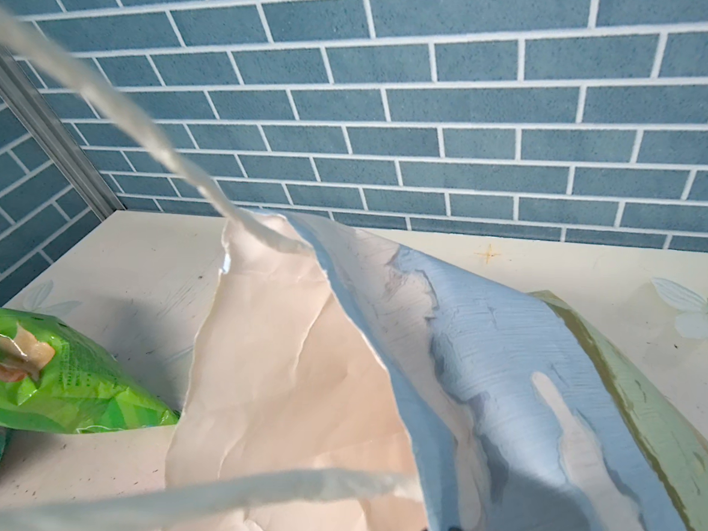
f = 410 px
estimated depth of point <32, 465>: 43.5 cm.
estimated depth of point <91, 368>: 40.1 cm.
estimated depth of point <610, 172>: 41.4 cm.
estimated depth of point <41, 230>: 75.2 cm.
estimated depth of point <425, 53>: 43.1 cm.
estimated depth of point <85, 33>: 61.0 cm.
measured distance point <425, 53> to point <32, 465>: 53.2 cm.
